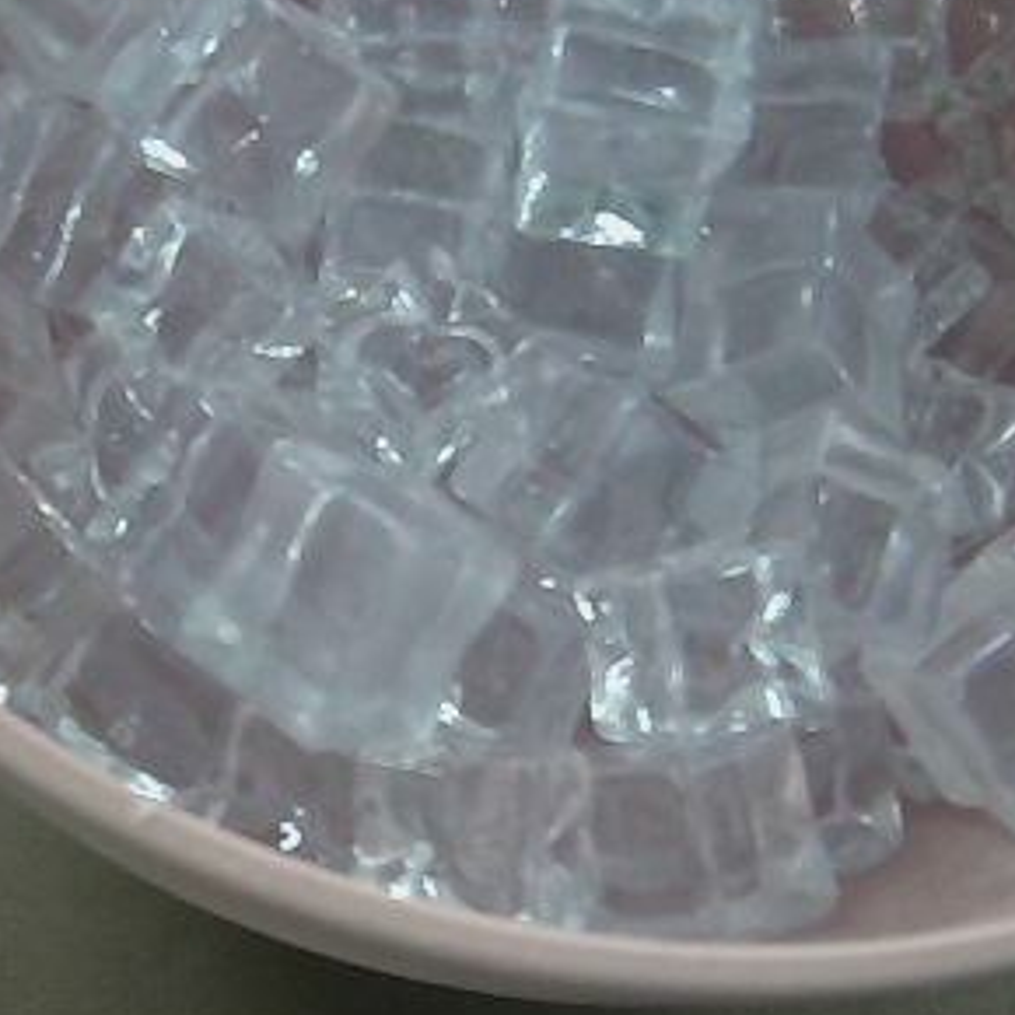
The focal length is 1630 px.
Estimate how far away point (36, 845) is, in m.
0.219
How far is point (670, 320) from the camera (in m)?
0.191
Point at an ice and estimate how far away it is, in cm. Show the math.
Position in the image: (635, 96)
Opposite edges: (524, 94), (748, 131)
Size in the image = sqrt((748 - 524)**2 + (131 - 94)**2) = 227 px
Real size ~ 2.7 cm
Distance from the camera = focal length * real size / size in the image = 1630 * 2.7 / 227 = 19.4 cm
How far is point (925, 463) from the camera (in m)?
0.186
